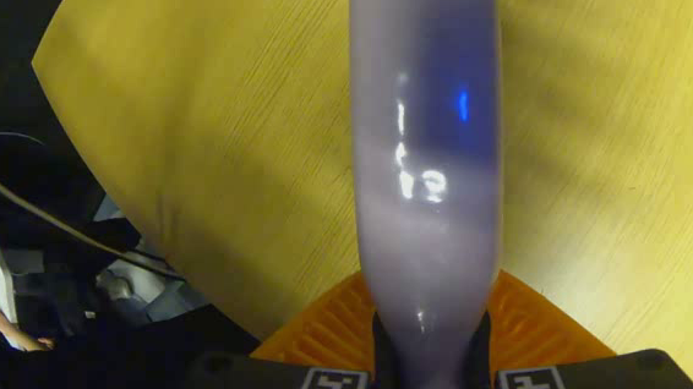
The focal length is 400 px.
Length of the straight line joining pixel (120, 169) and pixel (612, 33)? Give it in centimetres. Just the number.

40.3

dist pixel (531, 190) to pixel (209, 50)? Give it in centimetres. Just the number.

25.2

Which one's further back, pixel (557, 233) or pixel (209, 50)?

pixel (209, 50)

